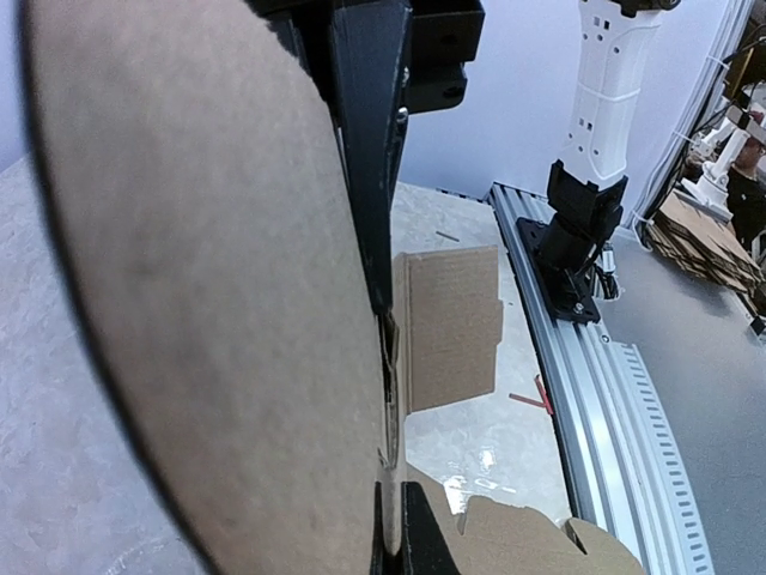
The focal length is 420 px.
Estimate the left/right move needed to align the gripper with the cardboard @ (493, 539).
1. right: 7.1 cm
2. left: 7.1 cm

1

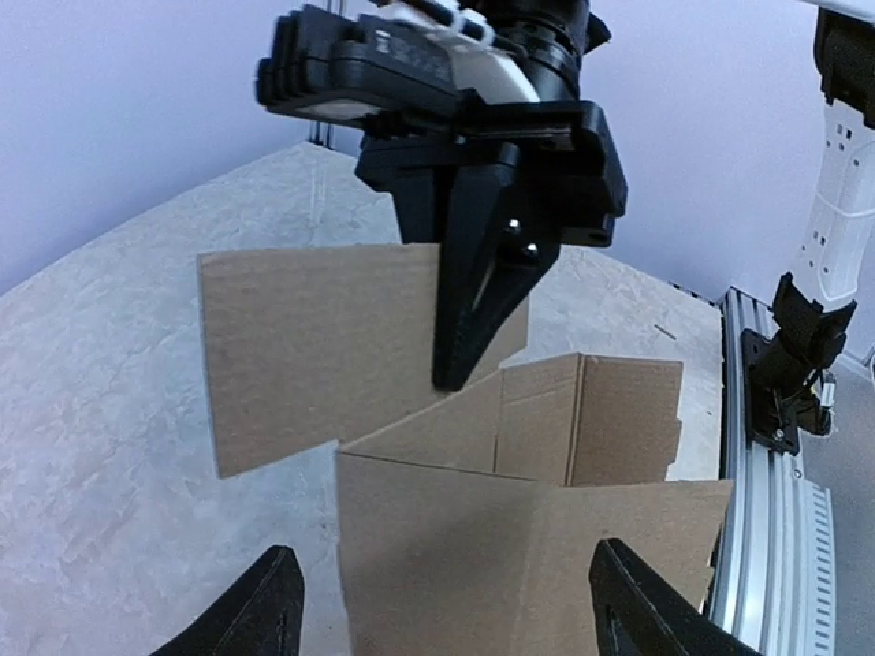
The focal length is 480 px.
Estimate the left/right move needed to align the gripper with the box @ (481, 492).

Right: 1.1 cm.

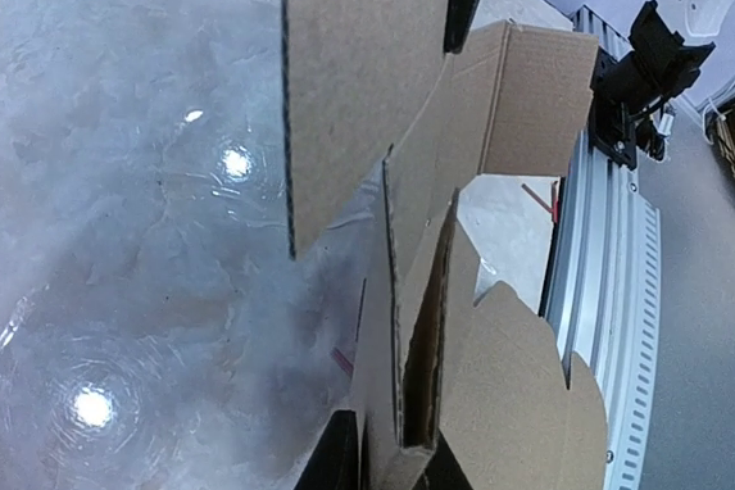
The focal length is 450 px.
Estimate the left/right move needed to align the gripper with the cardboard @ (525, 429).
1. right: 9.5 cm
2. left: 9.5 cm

1

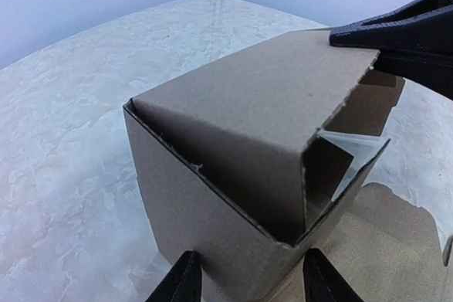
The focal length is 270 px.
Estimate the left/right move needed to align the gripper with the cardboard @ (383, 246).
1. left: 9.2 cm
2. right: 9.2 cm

2

